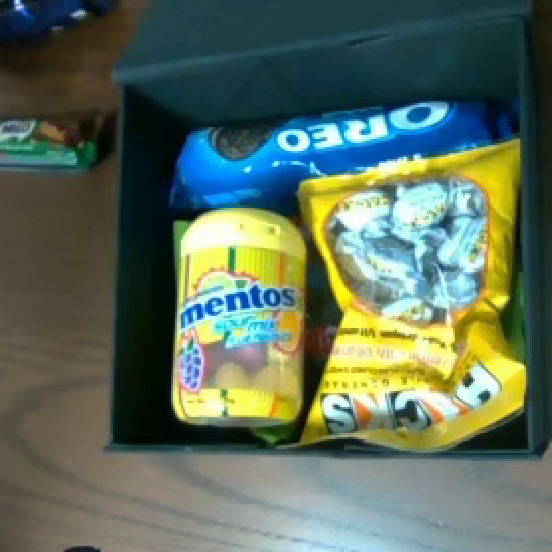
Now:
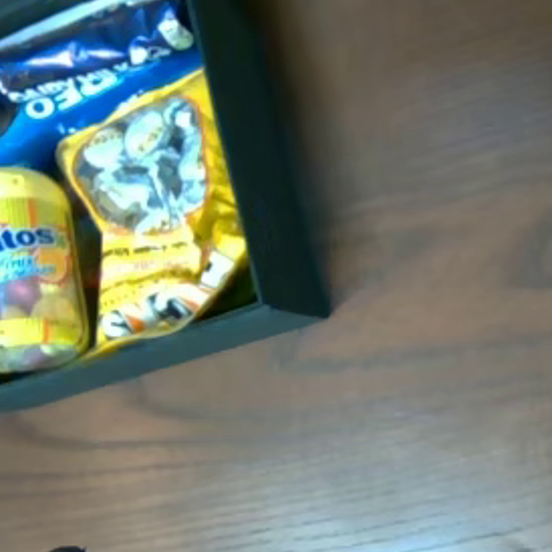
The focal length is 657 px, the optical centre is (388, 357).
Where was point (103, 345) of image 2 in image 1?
[323, 431]
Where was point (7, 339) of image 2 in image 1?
[233, 408]
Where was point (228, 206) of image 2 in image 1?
[491, 309]
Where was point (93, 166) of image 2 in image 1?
[344, 224]
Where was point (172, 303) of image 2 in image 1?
[411, 404]
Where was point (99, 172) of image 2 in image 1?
[347, 231]
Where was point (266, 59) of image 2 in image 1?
[542, 145]
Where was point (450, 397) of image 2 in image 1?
out of view
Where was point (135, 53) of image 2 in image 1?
[419, 112]
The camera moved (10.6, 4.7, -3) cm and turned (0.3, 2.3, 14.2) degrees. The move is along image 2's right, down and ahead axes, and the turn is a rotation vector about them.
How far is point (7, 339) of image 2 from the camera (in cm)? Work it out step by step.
Same point in image 1: (233, 408)
Lens distortion: small
With the camera's turn undone = (233, 408) rotated by (-0.3, -2.3, -14.2) degrees = (223, 452)
Shift in x = 223 − 7 = 216 px
Pixels from centre = 223 − 388 = -165 px
Depth = (focal length × move right − pixels from centre × move ahead) ÷ shift = (657 × 10.6 − (-165) × (-3)) ÷ 216 = (6964.2 − 495) ÷ 216 = 6469.2 ÷ 216 = 29.9 cm
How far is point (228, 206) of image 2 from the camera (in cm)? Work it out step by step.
Same point in image 1: (491, 309)
Lens distortion: small
With the camera's turn undone = (491, 309) rotated by (-0.3, -2.3, -14.2) degrees = (450, 292)
Shift in x = 450 − 228 = 222 px
Pixels from centre = 450 − 388 = 62 px
Depth = (focal length × move right − pixels from centre × move ahead) ÷ shift = (657 × 10.6 − 62 × (-3)) ÷ 222 = (6964.2 − (-186)) ÷ 222 = 7150.2 ÷ 222 = 32.2 cm
